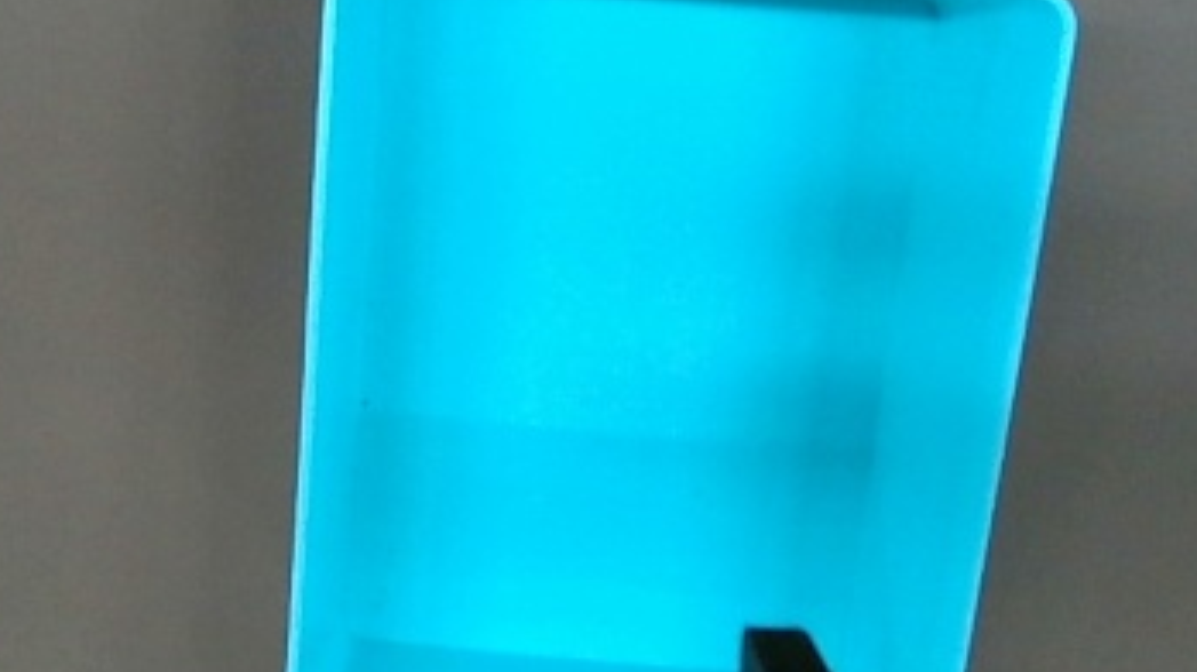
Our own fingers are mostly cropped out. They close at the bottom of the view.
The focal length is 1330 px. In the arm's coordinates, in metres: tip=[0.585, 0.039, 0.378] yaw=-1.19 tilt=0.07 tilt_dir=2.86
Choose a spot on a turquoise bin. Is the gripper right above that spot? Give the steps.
Turquoise bin: at (673, 224)
Going straight down, the gripper lands at: (456, 157)
Error right in the picture ≈ 0.087 m
Error up in the picture ≈ -0.027 m
Picture right, in the arm's axes = (cos(yaw), sin(yaw)) = (cos(-1.19), sin(-1.19)) = (0.372, -0.928)
Picture up, in the arm's axes = (-sin(yaw), cos(yaw)) = (0.928, 0.372)
Move = error right · picture right + error up · picture up = 0.087 · (0.372, -0.928) + (-0.027) · (0.928, 0.372) = (0.007, -0.091) m
New position = tip + move = (0.585, 0.039) + (0.007, -0.091) = (0.592, -0.052) m
Length of the move = √(0.007² + (-0.091)²) = 0.091 m
Lined up (within 0.02 m)? 0.091 ≥ 0.02, so no
